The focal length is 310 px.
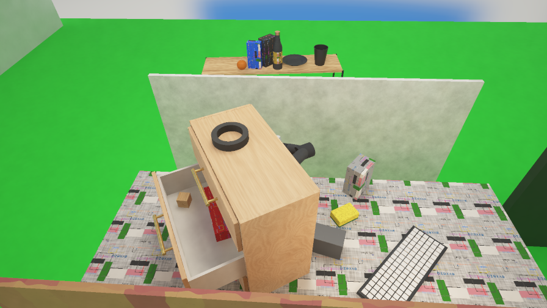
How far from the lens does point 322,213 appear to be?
122.2 centimetres

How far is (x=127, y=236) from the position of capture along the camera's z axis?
1.157 m

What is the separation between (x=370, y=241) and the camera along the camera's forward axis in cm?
112.9

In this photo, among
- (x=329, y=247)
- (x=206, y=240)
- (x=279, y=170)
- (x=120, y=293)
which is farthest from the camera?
(x=329, y=247)

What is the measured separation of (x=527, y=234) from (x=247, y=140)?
2.043 meters

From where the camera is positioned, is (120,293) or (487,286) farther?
(487,286)

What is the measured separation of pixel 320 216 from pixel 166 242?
580mm

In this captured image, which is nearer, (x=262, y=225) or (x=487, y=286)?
(x=262, y=225)

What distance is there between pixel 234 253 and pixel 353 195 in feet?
1.857

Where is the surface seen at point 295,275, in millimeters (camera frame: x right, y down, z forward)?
(70, 390, 1004)

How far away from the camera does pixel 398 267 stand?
1.035 m

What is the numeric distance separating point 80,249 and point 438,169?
2301mm

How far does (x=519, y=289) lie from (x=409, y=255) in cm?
33.7

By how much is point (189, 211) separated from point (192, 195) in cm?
7.0

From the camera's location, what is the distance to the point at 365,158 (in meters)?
1.234

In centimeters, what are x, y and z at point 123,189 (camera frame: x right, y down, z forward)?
(-118.4, 27.6, 245.6)

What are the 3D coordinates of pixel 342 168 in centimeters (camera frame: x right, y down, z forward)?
(40.0, 8.7, 181.7)

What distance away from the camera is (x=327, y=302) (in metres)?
0.641

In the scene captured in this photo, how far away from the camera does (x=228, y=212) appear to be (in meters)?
0.739

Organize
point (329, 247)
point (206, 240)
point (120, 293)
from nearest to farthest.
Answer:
point (120, 293), point (206, 240), point (329, 247)

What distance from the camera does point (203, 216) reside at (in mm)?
1042

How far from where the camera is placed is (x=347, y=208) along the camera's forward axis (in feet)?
3.929
